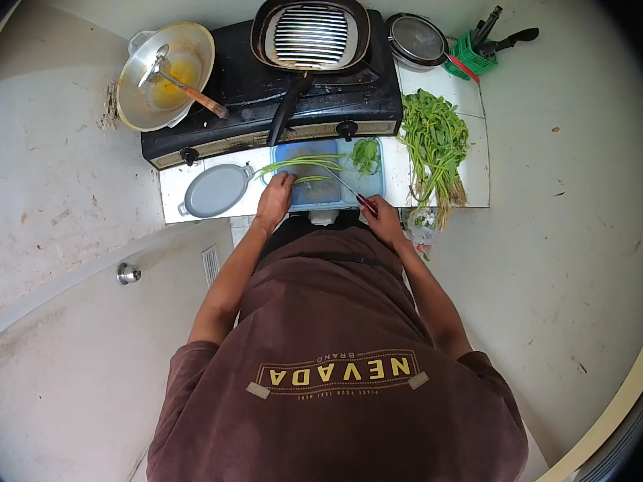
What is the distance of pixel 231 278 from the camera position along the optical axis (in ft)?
1.432

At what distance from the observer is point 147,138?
1.701ft

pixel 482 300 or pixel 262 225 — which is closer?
pixel 262 225

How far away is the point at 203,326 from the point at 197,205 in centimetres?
45.2

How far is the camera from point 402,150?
2.170 feet

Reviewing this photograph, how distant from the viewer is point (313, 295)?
13.45 inches

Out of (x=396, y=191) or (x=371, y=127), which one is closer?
(x=371, y=127)

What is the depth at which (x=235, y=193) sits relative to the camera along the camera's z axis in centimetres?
66.9

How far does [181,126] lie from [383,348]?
65.0 cm

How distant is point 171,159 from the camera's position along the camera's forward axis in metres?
0.583

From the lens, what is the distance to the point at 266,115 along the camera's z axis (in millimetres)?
516

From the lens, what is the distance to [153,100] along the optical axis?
18.27 inches

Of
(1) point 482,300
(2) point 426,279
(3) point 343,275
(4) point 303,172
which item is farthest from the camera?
(1) point 482,300

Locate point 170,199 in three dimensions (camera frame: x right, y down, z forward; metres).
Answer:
(-0.483, -0.140, 0.684)

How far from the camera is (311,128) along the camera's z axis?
57.2 centimetres

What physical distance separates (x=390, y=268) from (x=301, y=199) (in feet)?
1.035

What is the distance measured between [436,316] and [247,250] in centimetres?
40.8

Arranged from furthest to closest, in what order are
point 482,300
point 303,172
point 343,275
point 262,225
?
1. point 482,300
2. point 303,172
3. point 262,225
4. point 343,275

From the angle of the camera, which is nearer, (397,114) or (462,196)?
(397,114)

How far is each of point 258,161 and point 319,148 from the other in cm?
17.7

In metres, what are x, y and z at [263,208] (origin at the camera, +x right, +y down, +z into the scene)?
(-0.135, -0.077, 0.565)

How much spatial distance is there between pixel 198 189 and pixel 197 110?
9.67 inches

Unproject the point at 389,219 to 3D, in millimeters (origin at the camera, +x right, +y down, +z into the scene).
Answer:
(165, -53, 583)
